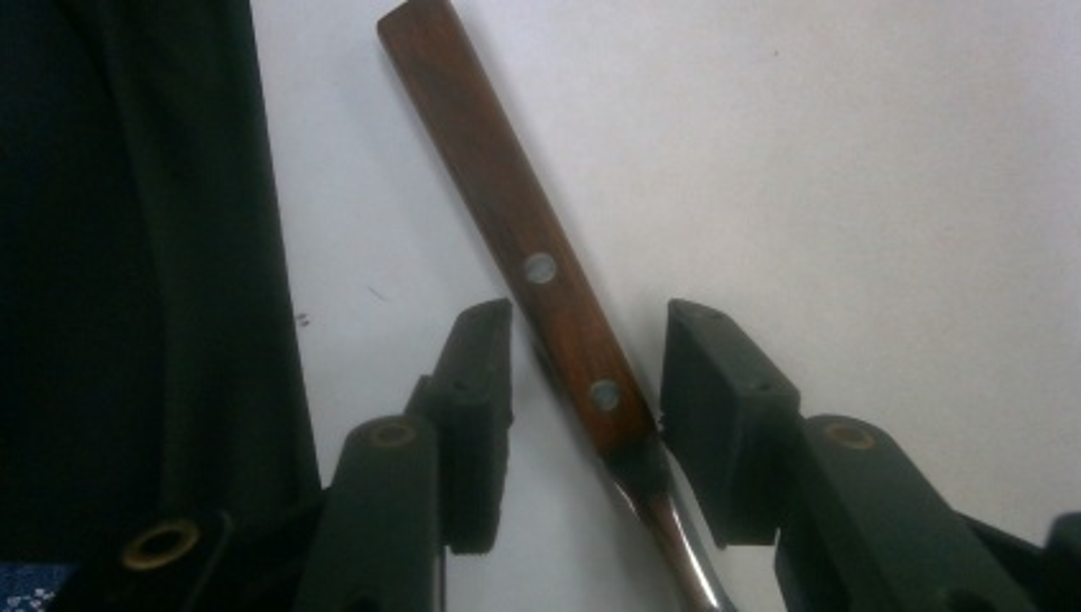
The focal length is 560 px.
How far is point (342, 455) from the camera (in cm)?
6.3
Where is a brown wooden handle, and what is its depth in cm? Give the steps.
Location: (427, 42)
Edges: (486, 239), (550, 207)
Apparent span = sqrt((550 - 486)^2 + (239 - 207)^2) = 72 px
Actual span ≈ 1.4 cm
Depth = focal length * actual span / apparent span = 560 * 1.4 / 72 = 10.9 cm
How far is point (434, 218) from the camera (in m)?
0.119
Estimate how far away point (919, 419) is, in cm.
11.1
